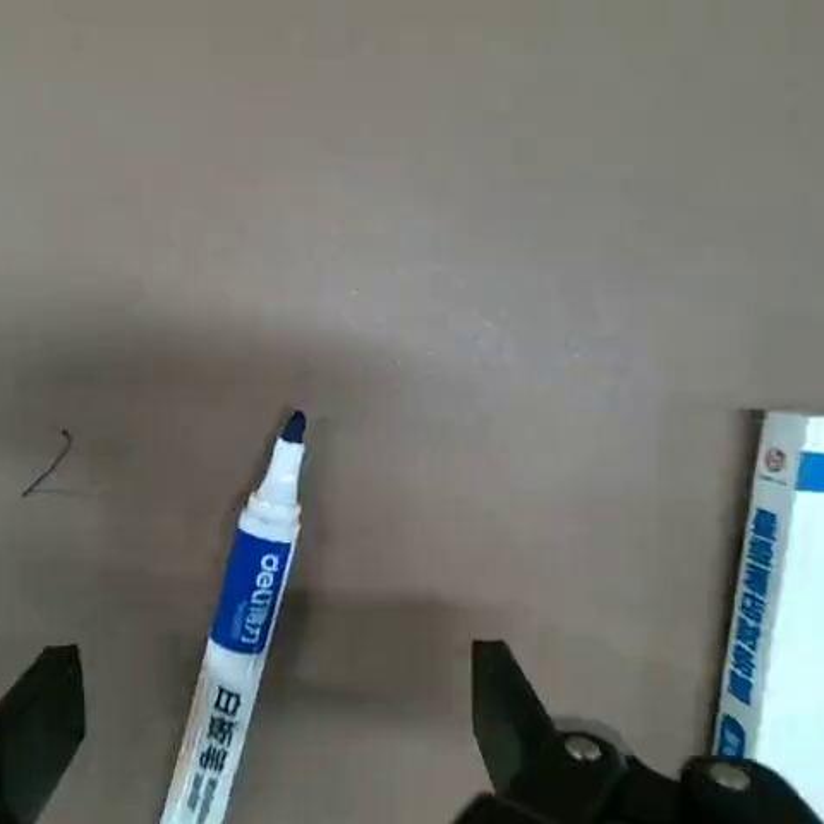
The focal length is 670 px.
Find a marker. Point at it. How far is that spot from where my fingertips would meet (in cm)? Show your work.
Where the fingertips would meet: pixel (283, 647), depth ≈ 15.6 cm
Marker: pixel (261, 553), depth ≈ 15.5 cm
Ahead = object depth − fingertip depth = 15.5 − 15.6 = -0.1 cm
Right of the fingertips ≈ -0.5 cm
Down from the fingertips ≈ -2.2 cm
Total distance = √(ahead² + right² + down²) = √((-0.1)² + (-0.5)² + (-2.2)²) = 2.3 cm
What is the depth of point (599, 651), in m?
0.169
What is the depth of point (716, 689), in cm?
17.1
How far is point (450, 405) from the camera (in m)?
0.165
